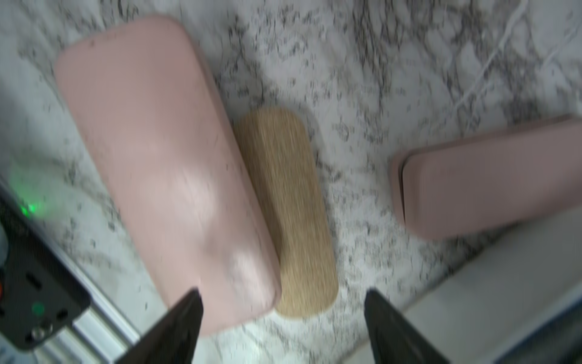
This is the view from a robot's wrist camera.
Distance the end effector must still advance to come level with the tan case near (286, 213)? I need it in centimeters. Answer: 4.8 centimeters
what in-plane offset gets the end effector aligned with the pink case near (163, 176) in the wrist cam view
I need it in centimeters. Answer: Left: 5.9 centimeters / up: 4.5 centimeters
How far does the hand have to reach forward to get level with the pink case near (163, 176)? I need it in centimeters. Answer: 2.5 centimeters
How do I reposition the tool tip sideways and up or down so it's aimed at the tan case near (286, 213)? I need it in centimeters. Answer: Right: 0.0 centimeters / up: 0.8 centimeters
